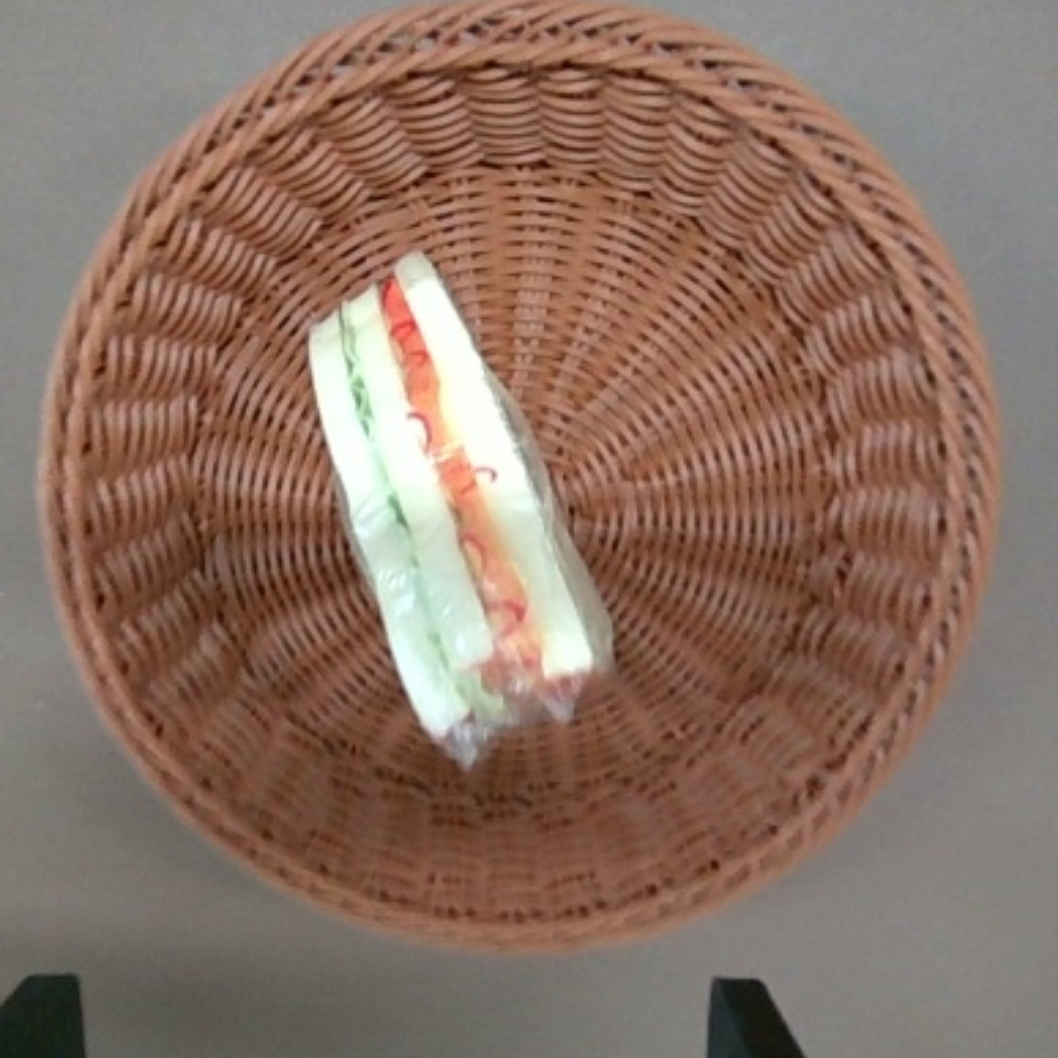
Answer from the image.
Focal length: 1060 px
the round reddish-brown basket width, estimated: 286 mm
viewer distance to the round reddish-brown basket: 376 mm
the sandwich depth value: 277 mm
